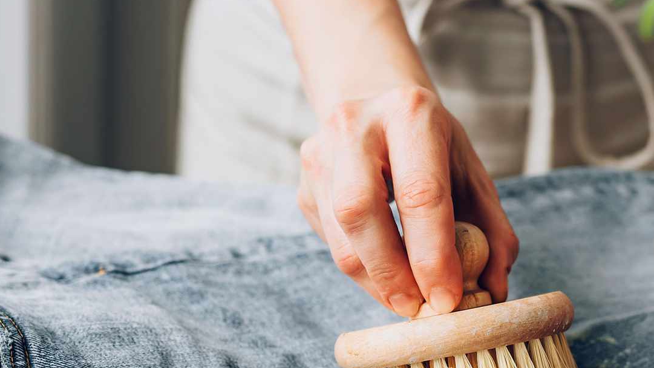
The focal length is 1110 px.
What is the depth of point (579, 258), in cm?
69.0
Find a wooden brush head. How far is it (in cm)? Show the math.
Pixel: (457, 323)
Edge pixels: (335, 356), (562, 292)
Apparent span = sqrt((562 - 335)**2 + (356 - 292)**2) = 236 px
True span ~ 10.4 cm
Distance from the camera = focal length * true span / apparent span = 1110 * 10.4 / 236 = 48.9 cm
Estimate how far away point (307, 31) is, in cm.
64.2
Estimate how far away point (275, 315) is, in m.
0.594
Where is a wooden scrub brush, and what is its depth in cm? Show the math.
Pixel: (467, 359)
Edge pixels: (342, 367), (567, 343)
Apparent span = sqrt((567 - 342)**2 + (367 - 343)**2) = 226 px
True span ~ 10.3 cm
Distance from the camera = focal length * true span / apparent span = 1110 * 10.3 / 226 = 50.6 cm
